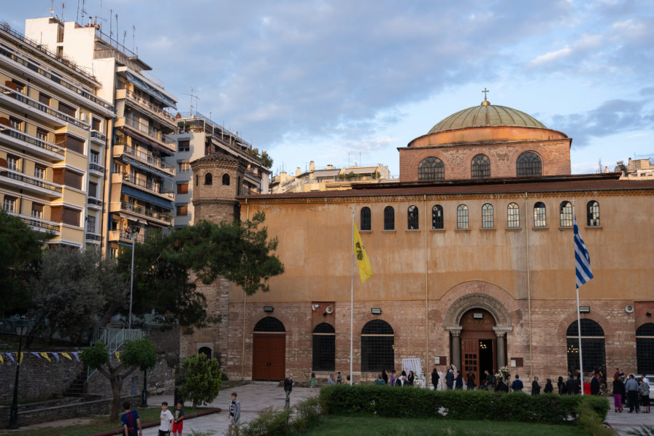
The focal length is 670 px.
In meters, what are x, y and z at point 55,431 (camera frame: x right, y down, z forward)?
(-7.82, 6.17, 19.17)

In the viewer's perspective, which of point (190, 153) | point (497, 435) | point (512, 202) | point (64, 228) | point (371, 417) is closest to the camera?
point (497, 435)

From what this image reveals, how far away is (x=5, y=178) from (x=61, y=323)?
591 inches

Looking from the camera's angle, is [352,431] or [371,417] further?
[371,417]

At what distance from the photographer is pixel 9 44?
134ft

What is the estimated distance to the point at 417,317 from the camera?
3590 centimetres

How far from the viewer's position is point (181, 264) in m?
30.4

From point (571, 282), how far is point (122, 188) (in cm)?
3306

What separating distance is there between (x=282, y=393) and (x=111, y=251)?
2267 cm

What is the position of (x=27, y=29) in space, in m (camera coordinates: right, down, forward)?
(-23.65, -14.87, 52.51)

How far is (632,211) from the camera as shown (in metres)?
35.1

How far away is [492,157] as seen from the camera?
4310cm

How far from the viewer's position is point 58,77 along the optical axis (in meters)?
44.7

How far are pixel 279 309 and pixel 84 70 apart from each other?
27.1 meters

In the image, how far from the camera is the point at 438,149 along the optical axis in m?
44.1

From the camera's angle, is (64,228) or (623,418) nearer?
(623,418)

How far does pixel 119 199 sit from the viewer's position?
5034 cm

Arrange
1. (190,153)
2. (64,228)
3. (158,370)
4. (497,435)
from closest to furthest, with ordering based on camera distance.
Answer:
(497,435) → (158,370) → (64,228) → (190,153)

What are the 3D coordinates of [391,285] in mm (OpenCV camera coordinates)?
(3560, 3702, 36654)

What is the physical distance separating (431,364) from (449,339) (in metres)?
1.61

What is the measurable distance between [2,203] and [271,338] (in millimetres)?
17529

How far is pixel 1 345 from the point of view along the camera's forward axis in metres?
25.6
